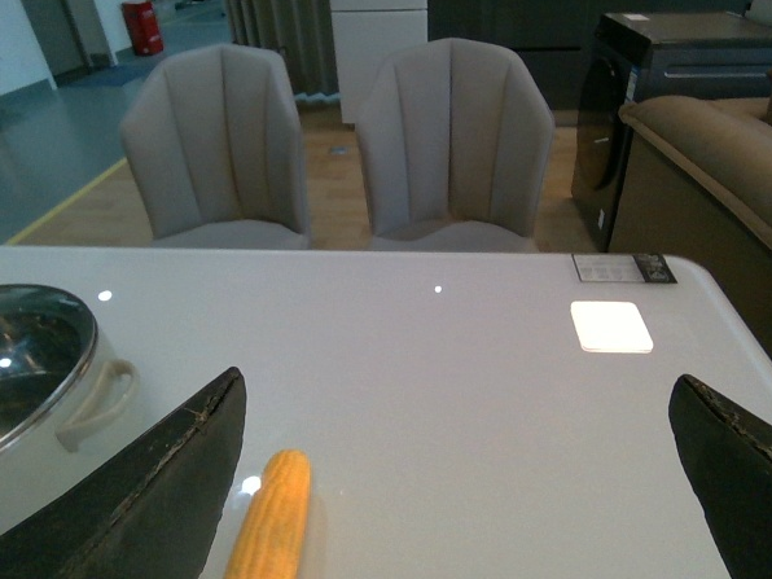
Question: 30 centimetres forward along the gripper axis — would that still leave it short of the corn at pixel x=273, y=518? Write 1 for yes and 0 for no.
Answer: 0

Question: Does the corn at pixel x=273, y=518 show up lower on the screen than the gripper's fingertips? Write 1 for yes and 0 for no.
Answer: 1

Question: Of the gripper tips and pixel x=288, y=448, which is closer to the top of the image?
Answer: The gripper tips

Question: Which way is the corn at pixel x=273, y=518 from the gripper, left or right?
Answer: Left

